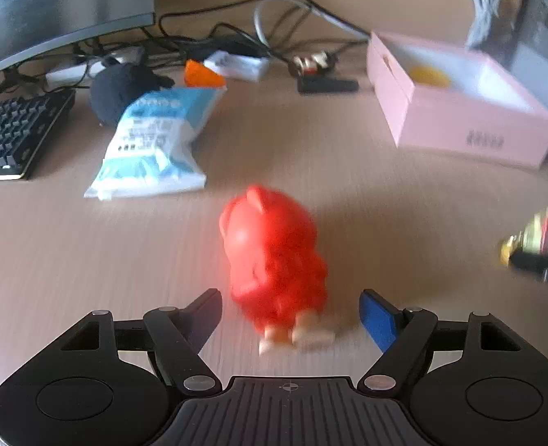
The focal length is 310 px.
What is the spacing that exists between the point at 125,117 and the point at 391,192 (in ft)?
0.746

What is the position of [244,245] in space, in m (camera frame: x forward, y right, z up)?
(0.147, -0.014, -0.011)

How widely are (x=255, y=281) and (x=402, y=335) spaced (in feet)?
0.231

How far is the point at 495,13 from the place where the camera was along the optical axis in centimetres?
31.0

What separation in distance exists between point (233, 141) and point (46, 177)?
0.197m

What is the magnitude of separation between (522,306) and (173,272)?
0.246 metres

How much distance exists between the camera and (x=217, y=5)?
0.389m

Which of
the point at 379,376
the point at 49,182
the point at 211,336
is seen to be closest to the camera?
the point at 379,376

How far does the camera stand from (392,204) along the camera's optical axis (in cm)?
22.5

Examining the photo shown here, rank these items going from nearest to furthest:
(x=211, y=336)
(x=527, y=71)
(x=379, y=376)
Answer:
(x=379, y=376), (x=211, y=336), (x=527, y=71)

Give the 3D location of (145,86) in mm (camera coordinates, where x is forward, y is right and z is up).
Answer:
(262, -127, 133)

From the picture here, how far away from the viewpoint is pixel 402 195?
0.231 m

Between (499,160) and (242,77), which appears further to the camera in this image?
(242,77)

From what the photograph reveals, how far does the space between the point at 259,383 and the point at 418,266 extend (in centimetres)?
16.3

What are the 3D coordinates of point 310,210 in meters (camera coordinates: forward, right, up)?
(0.220, 0.026, 0.009)

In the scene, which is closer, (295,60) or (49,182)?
(49,182)

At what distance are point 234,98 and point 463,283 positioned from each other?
0.965 ft

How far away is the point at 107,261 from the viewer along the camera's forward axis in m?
0.188

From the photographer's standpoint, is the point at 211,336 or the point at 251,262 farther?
the point at 211,336

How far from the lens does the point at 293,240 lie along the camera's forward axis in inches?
5.76

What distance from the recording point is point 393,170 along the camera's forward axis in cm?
25.2

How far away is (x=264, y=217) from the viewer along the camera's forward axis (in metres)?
0.148

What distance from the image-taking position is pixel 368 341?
0.157 meters
